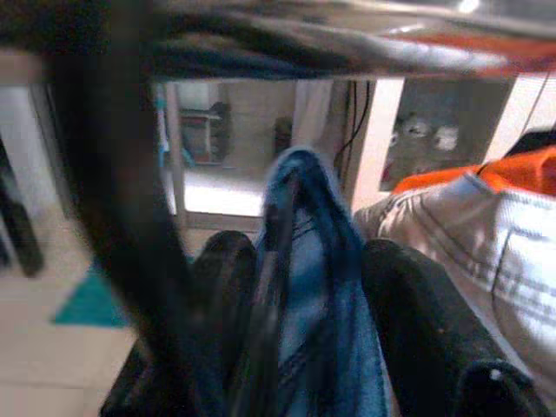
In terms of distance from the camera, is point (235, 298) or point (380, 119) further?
point (380, 119)

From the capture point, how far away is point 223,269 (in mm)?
76

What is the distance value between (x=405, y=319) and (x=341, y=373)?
0.044m

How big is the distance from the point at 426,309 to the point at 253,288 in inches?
1.68

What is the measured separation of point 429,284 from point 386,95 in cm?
75.3

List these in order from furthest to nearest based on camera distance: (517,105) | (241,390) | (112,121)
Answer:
(517,105)
(241,390)
(112,121)

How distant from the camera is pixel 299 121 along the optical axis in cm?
101.1

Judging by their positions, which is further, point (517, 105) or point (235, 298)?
point (517, 105)

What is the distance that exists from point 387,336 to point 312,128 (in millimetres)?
966

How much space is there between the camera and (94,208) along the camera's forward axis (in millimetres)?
54

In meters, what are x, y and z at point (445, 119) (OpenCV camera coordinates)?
(0.400, -0.218, 0.842)

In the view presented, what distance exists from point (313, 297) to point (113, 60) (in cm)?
9.0

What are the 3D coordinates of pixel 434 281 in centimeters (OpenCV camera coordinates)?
(3.1, 1.4, 6.9)

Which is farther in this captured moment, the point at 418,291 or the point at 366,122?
the point at 366,122

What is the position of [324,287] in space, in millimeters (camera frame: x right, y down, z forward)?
(15, 26, 117)

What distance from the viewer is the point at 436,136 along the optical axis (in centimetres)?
86.7

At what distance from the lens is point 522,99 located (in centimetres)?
75.0

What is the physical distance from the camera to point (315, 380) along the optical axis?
10.5 centimetres

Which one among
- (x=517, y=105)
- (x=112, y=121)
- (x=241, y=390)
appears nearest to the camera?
(x=112, y=121)

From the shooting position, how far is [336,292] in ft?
0.380

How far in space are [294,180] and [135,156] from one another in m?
0.074

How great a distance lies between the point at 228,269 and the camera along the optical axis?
0.252 ft

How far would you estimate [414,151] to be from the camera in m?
0.897
